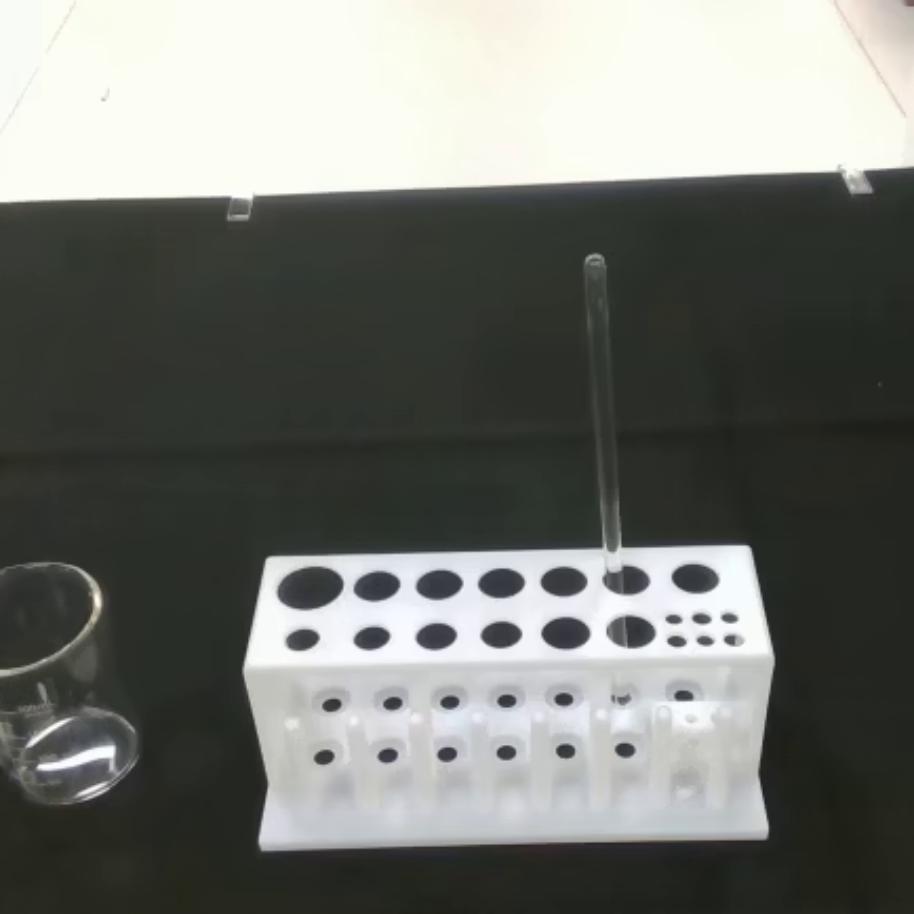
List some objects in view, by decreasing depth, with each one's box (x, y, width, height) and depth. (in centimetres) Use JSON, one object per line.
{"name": "white test tube rack", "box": [244, 545, 531, 306], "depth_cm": 56.5}
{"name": "glass stirring rod", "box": [583, 253, 40, 341], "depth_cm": 49.5}

